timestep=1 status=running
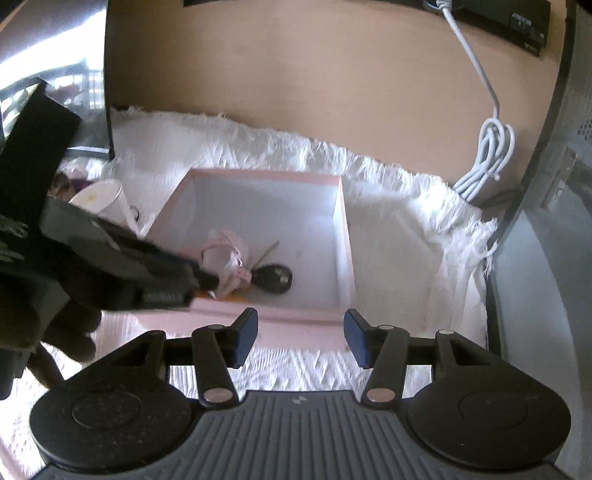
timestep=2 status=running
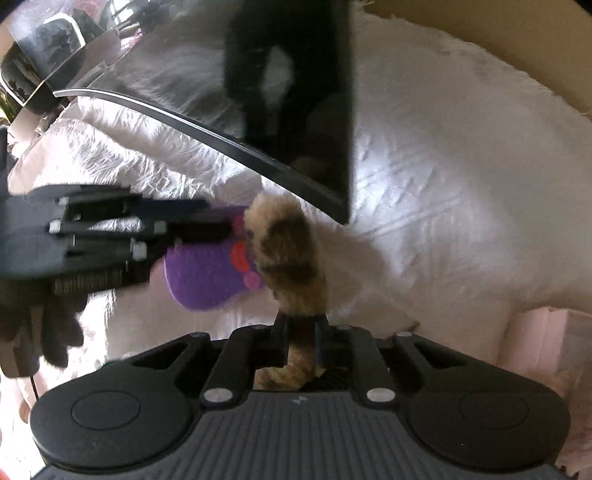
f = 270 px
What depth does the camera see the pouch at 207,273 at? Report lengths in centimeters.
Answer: 18.1
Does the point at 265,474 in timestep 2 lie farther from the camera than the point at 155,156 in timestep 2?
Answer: No
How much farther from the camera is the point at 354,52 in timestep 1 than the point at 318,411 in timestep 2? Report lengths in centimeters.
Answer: 21.1
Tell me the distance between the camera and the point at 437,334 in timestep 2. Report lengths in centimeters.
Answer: 15.6
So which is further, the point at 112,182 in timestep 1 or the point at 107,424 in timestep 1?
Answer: point at 112,182 in timestep 1
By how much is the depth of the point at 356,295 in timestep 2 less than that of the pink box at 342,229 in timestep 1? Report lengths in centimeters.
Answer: 11.5
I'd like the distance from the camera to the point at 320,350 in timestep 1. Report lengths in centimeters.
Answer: 23.9
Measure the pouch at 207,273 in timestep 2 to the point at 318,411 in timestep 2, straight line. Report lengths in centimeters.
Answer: 14.9
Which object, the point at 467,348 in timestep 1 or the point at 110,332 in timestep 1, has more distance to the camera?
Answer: point at 110,332 in timestep 1
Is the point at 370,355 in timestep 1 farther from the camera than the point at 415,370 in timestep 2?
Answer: Yes
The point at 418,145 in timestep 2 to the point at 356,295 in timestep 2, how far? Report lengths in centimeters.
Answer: 10.3
